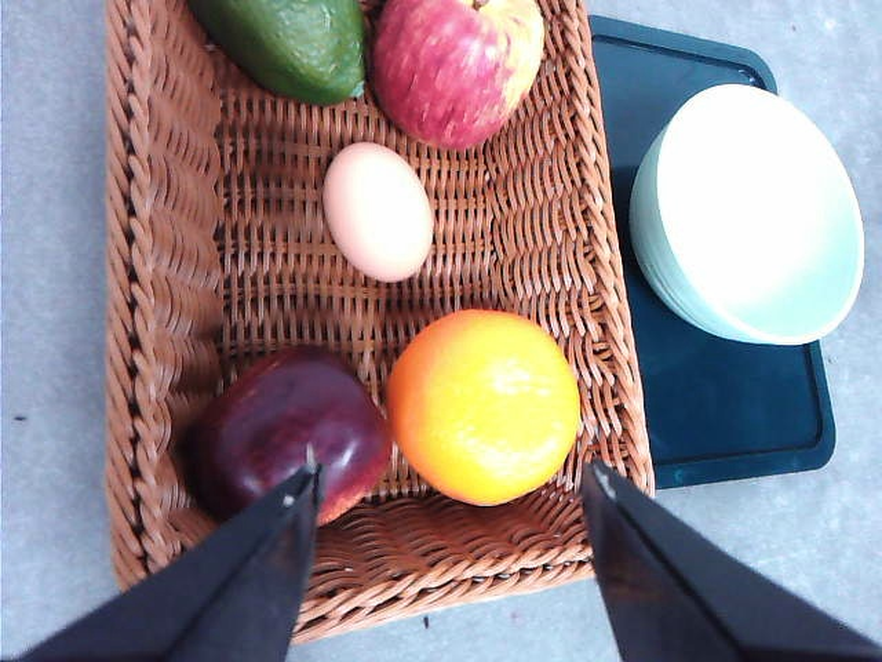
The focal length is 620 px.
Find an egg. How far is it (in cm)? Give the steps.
Location: (379, 211)
Opposite edges: (355, 143), (401, 280)
Size in pixels = sqrt((401 - 355)**2 + (280 - 143)**2) = 145 px
Real size ~ 5.9 cm
Depth = focal length * real size / size in pixels = 620 * 5.9 / 145 = 25.2 cm
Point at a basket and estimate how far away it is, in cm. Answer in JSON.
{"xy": [150, 247], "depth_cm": 20.2}
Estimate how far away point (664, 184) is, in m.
0.30
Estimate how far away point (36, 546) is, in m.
0.23
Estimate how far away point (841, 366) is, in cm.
41.4
